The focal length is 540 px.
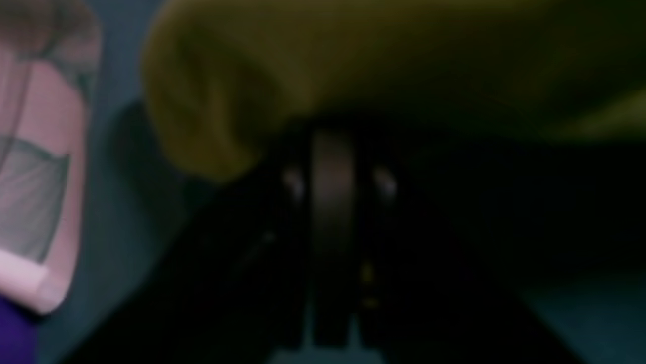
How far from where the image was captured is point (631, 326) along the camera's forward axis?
108 mm

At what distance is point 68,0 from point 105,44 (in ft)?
0.09

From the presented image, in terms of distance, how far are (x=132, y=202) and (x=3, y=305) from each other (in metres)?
0.06

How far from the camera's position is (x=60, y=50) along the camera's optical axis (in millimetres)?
195

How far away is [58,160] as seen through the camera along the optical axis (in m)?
0.19

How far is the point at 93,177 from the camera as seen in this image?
181 millimetres

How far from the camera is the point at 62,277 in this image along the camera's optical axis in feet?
0.59

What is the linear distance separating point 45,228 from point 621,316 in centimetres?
17.6

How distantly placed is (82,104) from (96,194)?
0.03 metres

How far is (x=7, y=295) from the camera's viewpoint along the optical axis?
0.18 metres

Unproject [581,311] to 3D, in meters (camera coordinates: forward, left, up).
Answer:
(0.113, -0.055, -0.027)

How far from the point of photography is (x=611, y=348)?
109 millimetres

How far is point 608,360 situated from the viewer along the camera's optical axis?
109mm

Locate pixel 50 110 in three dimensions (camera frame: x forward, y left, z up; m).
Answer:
(0.194, 0.096, 0.025)

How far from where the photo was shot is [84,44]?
190 millimetres

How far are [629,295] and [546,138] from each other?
37mm

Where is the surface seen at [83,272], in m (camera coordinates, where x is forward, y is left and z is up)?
(0.179, 0.079, -0.030)
